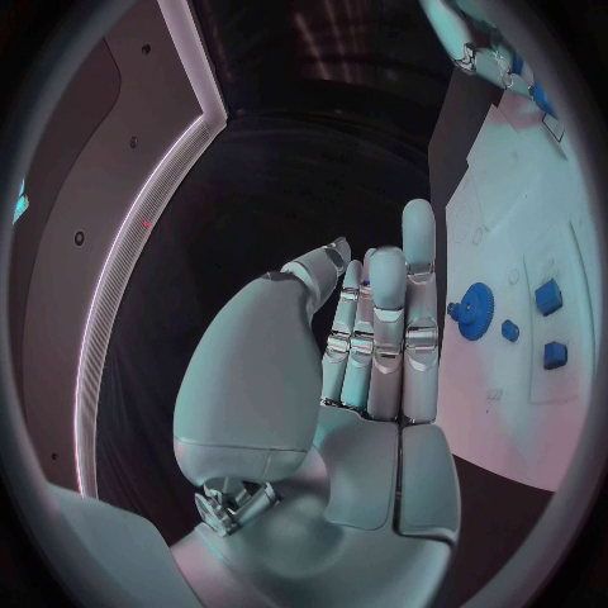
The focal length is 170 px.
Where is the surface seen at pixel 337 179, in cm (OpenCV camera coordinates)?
(14.9, -48.2, 73.2)

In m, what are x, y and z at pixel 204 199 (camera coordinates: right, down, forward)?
(-0.595, -0.496, 0.834)

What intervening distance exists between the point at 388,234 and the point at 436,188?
0.884 feet

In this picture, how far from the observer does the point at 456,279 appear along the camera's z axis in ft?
0.741

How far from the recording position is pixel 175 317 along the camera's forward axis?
26.67 inches

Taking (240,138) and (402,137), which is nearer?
(402,137)

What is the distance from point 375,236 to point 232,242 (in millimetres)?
616

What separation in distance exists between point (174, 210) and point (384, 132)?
139.9 cm

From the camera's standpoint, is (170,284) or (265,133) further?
(265,133)

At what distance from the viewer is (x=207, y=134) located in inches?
38.53

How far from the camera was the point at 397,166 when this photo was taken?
2.339 feet

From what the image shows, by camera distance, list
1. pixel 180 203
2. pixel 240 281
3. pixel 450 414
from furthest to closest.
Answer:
pixel 180 203 > pixel 240 281 > pixel 450 414

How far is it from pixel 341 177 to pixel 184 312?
2.927ft

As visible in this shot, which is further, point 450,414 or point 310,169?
point 310,169

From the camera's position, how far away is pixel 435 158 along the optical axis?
1.232 ft

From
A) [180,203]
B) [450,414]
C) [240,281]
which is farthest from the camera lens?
[180,203]

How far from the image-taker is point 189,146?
913 millimetres

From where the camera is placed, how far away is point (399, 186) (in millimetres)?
678

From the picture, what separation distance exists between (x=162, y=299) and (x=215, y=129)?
3.812 feet

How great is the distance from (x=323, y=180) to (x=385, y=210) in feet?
1.023

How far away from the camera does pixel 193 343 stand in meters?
0.634

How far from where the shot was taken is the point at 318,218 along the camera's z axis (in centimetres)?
68.8

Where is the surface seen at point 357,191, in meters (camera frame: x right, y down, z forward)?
(0.233, -0.412, 0.699)
